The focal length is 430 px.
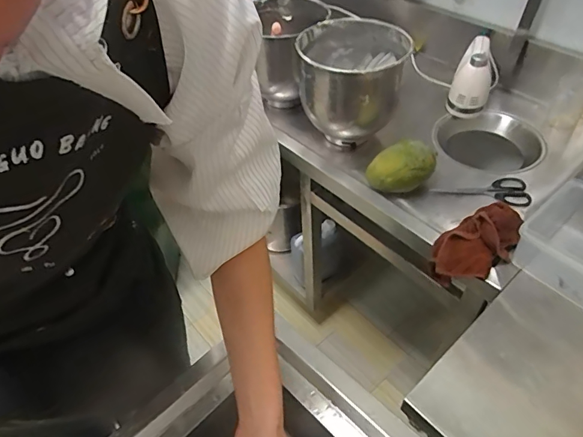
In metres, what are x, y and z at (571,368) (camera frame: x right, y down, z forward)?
(0.393, 0.210, 0.608)

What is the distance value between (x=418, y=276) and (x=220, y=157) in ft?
1.953

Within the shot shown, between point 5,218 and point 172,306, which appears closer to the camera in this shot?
point 5,218

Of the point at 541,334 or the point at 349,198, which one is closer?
the point at 541,334

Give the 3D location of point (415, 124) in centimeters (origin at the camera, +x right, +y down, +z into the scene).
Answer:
(34.3, -25.9, 119.5)

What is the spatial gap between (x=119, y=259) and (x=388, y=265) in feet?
4.129

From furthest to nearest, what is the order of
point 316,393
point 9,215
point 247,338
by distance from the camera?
point 316,393, point 247,338, point 9,215

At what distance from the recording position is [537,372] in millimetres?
599

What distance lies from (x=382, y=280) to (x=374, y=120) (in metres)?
0.834

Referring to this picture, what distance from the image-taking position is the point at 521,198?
32.53 inches

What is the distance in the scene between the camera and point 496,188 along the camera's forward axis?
84.2 cm

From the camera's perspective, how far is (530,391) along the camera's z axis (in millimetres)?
573

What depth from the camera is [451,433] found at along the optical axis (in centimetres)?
54.2

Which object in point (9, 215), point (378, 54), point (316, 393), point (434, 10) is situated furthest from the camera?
point (434, 10)

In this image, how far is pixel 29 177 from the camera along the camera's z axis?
0.851 ft

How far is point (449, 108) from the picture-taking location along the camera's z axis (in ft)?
3.352

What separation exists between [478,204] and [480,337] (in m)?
0.266

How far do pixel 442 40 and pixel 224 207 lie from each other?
975mm

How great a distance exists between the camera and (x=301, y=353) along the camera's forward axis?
0.658 m

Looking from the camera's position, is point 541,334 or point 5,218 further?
point 541,334

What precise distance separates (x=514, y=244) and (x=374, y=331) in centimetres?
82.7

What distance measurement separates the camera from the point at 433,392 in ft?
1.897

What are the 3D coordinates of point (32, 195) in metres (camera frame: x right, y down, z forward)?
(-0.162, -0.014, 0.271)
